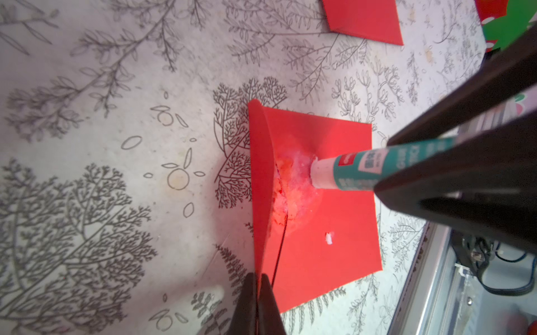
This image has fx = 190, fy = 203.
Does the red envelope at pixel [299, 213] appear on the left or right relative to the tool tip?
right
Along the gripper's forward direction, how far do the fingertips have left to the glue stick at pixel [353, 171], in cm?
1.8
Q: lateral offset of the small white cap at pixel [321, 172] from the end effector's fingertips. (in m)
right by 0.034
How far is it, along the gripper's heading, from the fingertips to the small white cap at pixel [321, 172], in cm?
3.3
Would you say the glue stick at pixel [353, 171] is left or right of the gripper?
right
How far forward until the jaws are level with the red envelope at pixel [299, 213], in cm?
2.5
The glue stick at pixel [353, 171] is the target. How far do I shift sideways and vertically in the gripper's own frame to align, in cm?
right by 4.3 and up by 4.9
